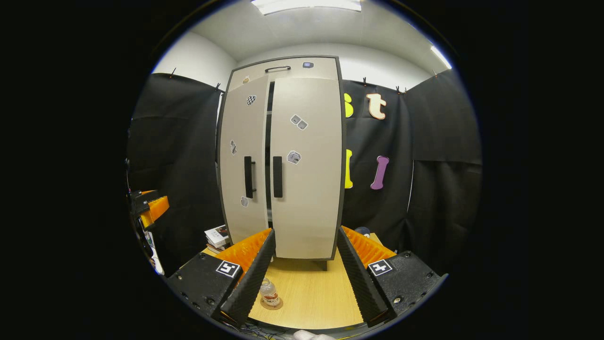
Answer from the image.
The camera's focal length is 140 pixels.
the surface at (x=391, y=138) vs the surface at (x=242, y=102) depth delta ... 49 centimeters
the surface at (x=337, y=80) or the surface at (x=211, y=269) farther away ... The surface at (x=337, y=80)
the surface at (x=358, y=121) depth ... 95 centimeters
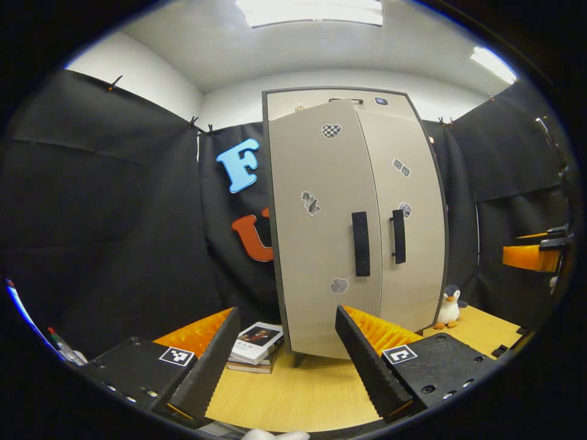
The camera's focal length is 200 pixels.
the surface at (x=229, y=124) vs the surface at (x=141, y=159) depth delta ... 45 centimeters
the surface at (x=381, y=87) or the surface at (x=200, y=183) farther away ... The surface at (x=381, y=87)
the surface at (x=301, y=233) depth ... 44 centimeters
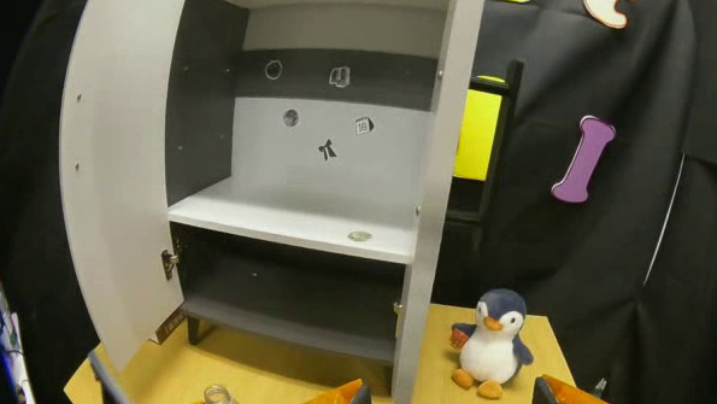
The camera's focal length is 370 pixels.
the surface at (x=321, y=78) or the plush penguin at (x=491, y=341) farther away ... The surface at (x=321, y=78)
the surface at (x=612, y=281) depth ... 97 centimeters
